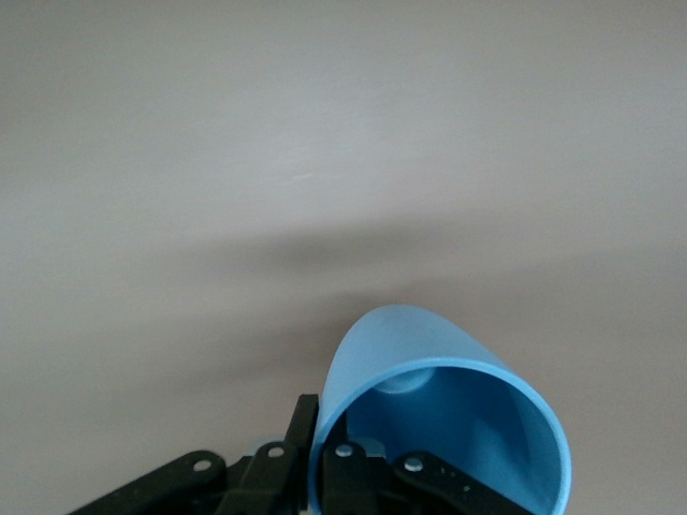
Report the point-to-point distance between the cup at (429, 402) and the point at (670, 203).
256 millimetres.
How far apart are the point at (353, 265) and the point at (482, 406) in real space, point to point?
158 millimetres.
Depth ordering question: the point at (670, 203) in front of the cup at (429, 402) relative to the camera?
No.
